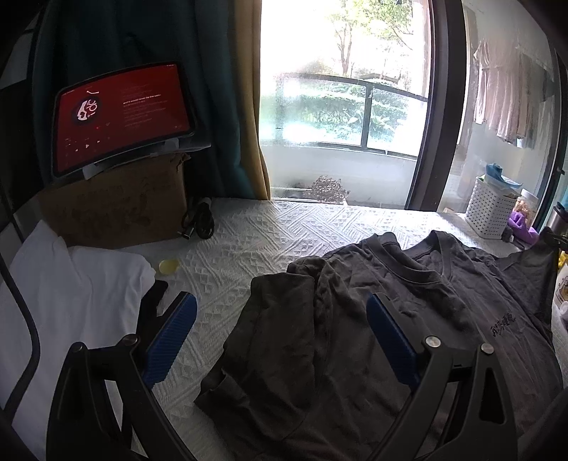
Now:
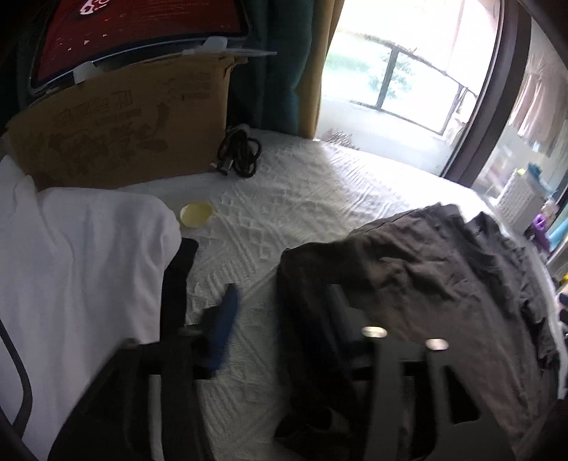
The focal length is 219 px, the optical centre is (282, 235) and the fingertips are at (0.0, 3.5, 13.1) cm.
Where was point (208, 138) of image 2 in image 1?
[174, 214]
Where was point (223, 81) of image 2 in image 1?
[177, 174]
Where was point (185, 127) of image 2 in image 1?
[159, 208]
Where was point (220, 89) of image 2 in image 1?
[177, 181]
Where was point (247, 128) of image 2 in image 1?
[208, 200]
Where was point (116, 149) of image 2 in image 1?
[117, 223]
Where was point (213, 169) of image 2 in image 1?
[180, 235]
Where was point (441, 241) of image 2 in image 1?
[373, 268]
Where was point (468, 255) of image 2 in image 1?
[402, 277]
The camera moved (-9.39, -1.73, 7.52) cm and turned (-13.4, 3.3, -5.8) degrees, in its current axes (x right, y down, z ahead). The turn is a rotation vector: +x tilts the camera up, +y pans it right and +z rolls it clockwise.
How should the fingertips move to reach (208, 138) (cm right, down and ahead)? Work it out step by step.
Same point in image 1: (174, 214)
Lens distortion: too large to triangulate
Depth by eye ≈ 19.6 cm
Right of the camera ≈ -7.4 cm
Down from the camera ≈ -9.8 cm
Offset = (right, down, depth) - fingertips = (-7.4, -9.8, 19.6) - (0.0, 3.5, 13.1) = (-7.4, -13.3, 6.5) cm
Is that point where the fingertips would close? no
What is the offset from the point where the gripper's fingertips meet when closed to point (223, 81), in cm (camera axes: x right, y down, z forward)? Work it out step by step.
Same point in image 1: (177, 174)
Lens distortion: too large to triangulate
Depth by eye ≈ 15.7 cm
Right of the camera ≈ -5.3 cm
Down from the camera ≈ -14.0 cm
Offset = (right, down, depth) - fingertips = (-5.3, -14.0, 15.7) - (0.0, 3.5, 13.1) = (-5.3, -17.5, 2.6) cm
Is that point where the fingertips would close? no
